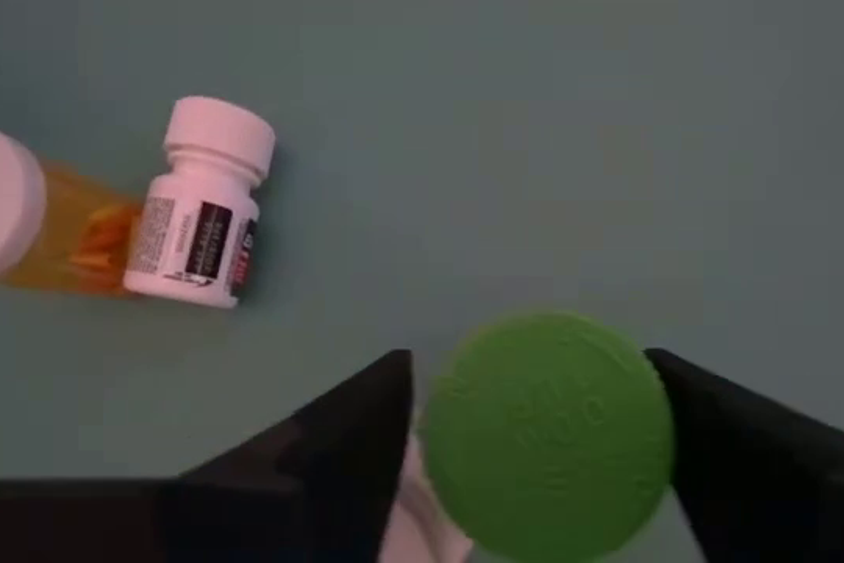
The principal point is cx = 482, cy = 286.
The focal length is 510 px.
What is the position of the white-capped bottle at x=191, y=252 in inches, measured from the camera along the axes x right, y down, z forward?
(-3.8, -0.4, 6.5)
